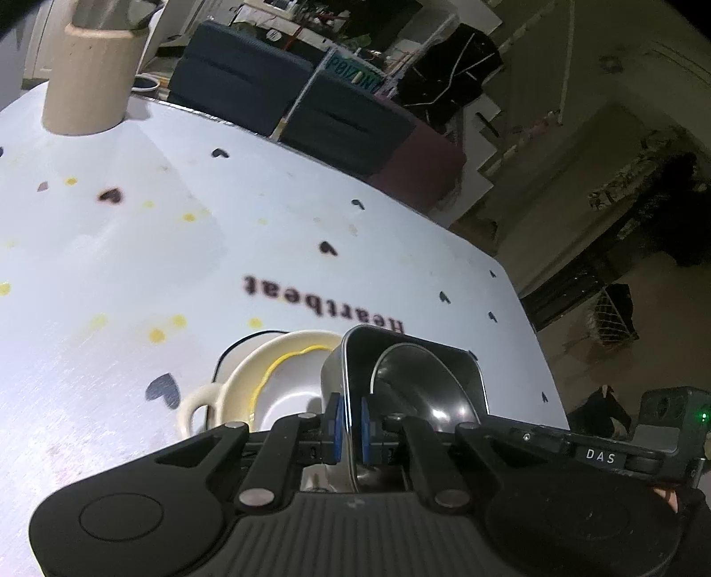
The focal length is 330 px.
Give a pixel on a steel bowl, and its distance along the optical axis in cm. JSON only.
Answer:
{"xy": [418, 377], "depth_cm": 20.4}

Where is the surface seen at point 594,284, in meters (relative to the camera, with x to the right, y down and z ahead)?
(1.884, -0.319, 2.110)

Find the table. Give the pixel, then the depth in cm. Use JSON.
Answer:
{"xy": [133, 266], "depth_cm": 24.9}

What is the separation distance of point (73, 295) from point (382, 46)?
2.269 metres

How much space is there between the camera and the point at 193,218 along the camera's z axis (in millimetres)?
320

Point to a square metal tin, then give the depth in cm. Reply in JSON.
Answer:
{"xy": [445, 356], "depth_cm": 21.2}

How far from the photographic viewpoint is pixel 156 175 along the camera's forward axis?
315 millimetres

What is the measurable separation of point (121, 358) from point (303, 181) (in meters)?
0.393

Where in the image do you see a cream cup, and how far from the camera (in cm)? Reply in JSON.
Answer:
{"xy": [267, 382], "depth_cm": 21.8}

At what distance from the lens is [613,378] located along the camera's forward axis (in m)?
1.706

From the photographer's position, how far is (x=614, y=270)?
194.8 centimetres

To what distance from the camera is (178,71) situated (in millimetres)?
617

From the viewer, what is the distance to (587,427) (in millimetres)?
1564

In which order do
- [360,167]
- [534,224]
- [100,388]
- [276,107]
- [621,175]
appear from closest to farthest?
[100,388] → [276,107] → [360,167] → [621,175] → [534,224]

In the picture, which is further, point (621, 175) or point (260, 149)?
point (621, 175)

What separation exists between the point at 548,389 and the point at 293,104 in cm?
97.2

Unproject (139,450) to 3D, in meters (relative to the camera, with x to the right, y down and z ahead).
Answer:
(-0.148, 0.086, 0.182)

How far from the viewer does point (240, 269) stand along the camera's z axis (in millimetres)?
324

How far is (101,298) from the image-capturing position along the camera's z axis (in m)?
0.216

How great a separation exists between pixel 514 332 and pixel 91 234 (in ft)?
2.483

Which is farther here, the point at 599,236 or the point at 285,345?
the point at 599,236
